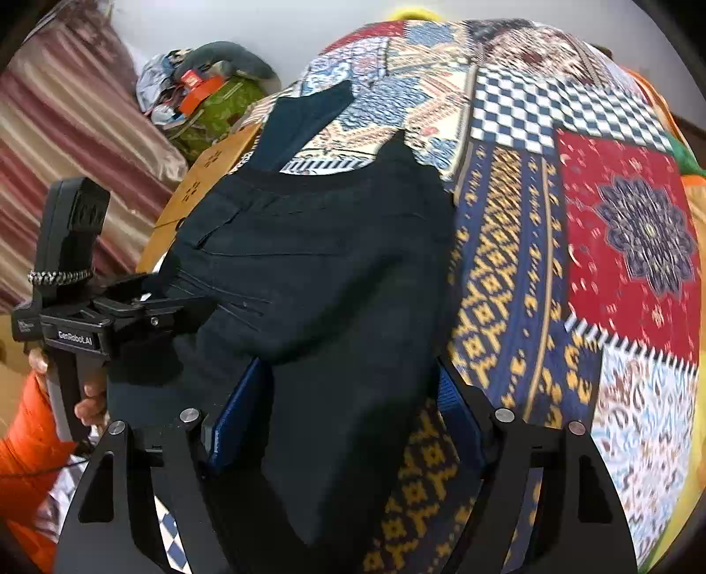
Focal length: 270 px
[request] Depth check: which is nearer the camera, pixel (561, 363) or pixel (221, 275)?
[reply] pixel (561, 363)
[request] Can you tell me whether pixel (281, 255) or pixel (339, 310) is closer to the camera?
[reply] pixel (339, 310)
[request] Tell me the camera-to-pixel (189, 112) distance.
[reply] about 107.4 centimetres
